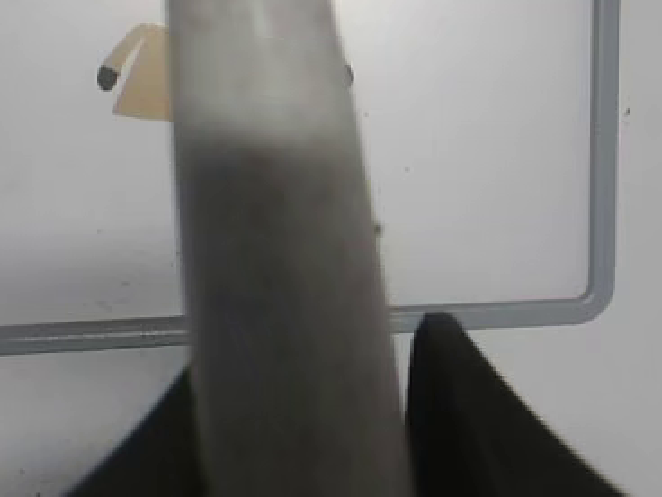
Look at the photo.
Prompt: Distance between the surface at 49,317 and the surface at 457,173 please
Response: 11.9 centimetres

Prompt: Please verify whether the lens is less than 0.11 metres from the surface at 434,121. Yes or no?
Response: no

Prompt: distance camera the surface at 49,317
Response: 24.4 centimetres

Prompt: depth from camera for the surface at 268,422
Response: 7.7 centimetres

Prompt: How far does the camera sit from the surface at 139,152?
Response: 23.7 centimetres

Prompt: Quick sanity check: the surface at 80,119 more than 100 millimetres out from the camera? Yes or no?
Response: yes

